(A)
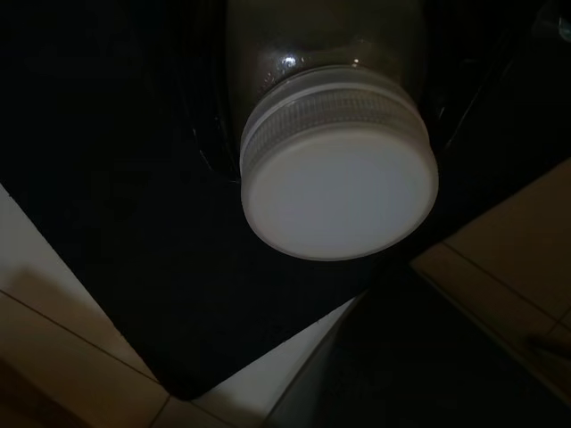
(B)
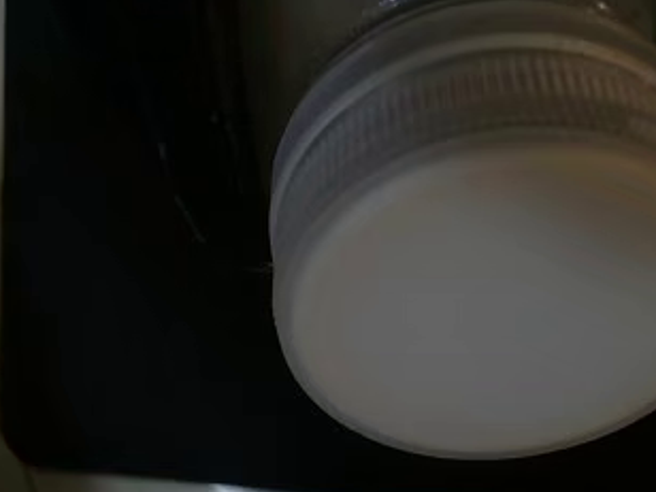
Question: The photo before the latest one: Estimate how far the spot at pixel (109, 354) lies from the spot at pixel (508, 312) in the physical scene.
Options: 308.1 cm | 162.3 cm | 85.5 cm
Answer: 85.5 cm

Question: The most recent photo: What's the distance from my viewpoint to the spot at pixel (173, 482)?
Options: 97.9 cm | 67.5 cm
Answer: 67.5 cm

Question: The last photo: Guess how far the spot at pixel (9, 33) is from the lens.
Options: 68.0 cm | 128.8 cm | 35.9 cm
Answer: 68.0 cm

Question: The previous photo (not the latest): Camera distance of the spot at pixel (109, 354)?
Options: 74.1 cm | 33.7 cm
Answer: 74.1 cm

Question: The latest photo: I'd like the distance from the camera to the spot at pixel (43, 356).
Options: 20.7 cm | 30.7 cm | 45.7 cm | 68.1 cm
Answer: 68.1 cm

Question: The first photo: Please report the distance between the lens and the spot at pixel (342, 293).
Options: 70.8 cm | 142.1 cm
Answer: 70.8 cm

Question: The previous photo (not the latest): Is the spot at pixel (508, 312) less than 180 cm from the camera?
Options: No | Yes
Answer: Yes

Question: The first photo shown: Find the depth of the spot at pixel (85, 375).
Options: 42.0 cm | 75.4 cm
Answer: 75.4 cm

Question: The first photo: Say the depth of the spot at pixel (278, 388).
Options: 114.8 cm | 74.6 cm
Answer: 74.6 cm

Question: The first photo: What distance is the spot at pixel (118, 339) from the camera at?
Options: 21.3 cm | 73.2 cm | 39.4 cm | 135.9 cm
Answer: 73.2 cm

